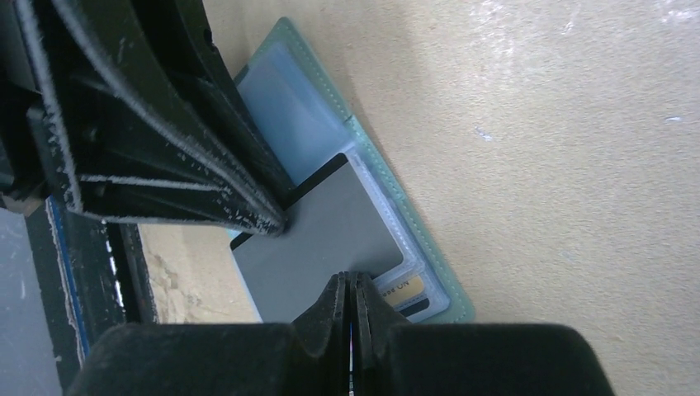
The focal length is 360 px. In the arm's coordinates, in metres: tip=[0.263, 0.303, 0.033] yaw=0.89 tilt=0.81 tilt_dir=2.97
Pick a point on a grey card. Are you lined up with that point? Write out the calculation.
Grey card: at (336, 239)
Going straight down, the gripper lands at: (374, 276)
Error right in the picture: about -0.014 m
Error up in the picture: about 0.018 m
Picture right, in the arm's axes = (cos(yaw), sin(yaw)) = (cos(0.89), sin(0.89)) = (0.629, 0.777)
Picture up, in the arm's axes = (-sin(yaw), cos(yaw)) = (-0.777, 0.629)
Move = error right * picture right + error up * picture up = -0.014 * (0.629, 0.777) + 0.018 * (-0.777, 0.629) = (-0.023, 0.000) m
New position = tip + move = (0.263, 0.303) + (-0.023, 0.000) = (0.240, 0.303) m
Length of the move = sqrt((-0.023)^2 + 0.000^2) = 0.023 m
Lined up (within 0.02 m)? 0.023 >= 0.02, so no
